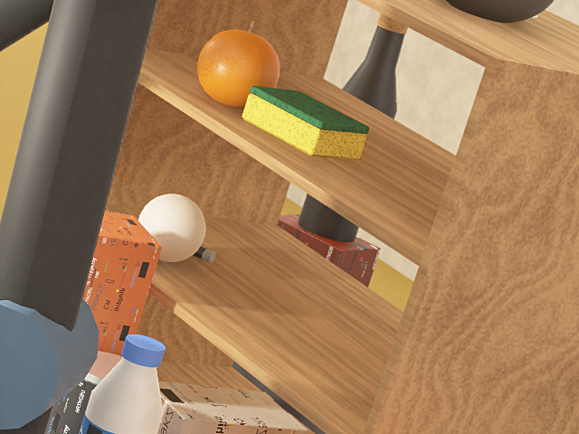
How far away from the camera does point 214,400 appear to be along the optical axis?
1.887 meters

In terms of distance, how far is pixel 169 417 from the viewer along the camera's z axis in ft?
6.045

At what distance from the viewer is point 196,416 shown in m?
1.838

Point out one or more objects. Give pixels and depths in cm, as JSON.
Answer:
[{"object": "bottle", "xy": [128, 392], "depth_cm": 167.3}]

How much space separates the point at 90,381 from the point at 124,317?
8.8 cm

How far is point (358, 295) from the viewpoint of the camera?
2.008 meters

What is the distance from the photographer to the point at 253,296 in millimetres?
1906

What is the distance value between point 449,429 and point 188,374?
1.704 ft

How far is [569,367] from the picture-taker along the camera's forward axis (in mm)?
1700

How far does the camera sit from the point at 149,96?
2026 mm

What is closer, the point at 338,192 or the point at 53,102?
the point at 53,102

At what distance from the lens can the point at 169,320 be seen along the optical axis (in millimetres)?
2131

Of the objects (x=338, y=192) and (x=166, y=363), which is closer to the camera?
(x=338, y=192)

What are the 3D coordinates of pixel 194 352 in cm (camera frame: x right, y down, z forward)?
(-8.9, 12.7, 216.0)

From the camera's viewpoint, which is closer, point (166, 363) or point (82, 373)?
point (82, 373)

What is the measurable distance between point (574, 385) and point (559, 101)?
23.5 cm

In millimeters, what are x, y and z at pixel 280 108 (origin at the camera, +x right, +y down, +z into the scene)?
(-7, -85, 1810)

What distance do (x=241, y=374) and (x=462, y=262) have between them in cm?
61.1
